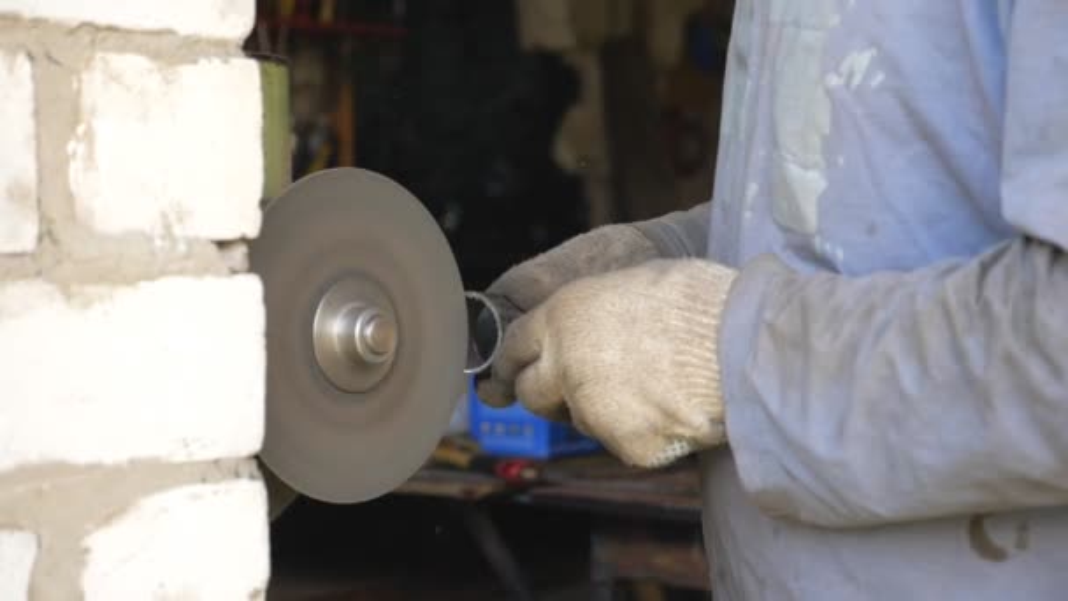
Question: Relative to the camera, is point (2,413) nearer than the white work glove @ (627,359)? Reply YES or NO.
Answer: YES.

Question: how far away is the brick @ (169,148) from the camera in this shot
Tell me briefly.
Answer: The depth is 117 cm.

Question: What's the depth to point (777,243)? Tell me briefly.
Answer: That's 135 cm.

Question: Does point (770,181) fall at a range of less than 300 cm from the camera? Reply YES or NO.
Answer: YES.

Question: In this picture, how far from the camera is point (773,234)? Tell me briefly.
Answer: 135 cm or so.

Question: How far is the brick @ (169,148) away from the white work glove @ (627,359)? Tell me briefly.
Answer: Roughly 30 cm.

